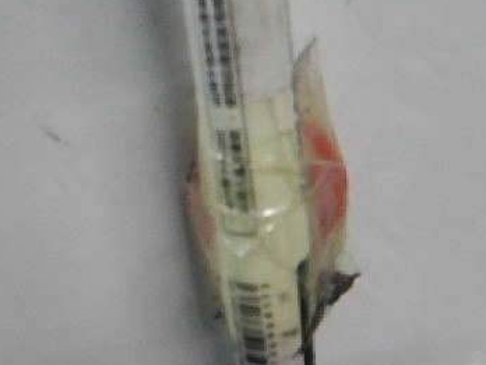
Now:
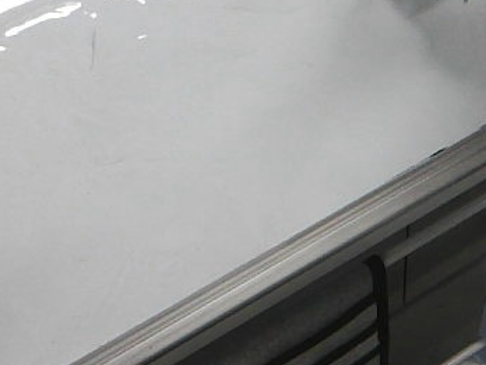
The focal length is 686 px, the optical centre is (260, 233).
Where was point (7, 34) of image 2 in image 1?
out of view
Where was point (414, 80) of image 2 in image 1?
out of view
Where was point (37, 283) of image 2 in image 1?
out of view
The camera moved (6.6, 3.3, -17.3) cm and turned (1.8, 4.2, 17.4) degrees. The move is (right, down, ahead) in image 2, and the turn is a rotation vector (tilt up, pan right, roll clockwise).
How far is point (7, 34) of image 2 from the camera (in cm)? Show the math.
Same point in image 1: out of view, so can't triangulate
Depth: about 28.0 cm
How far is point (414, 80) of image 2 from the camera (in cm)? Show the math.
Same point in image 1: out of view, so can't triangulate
Depth: about 35.8 cm
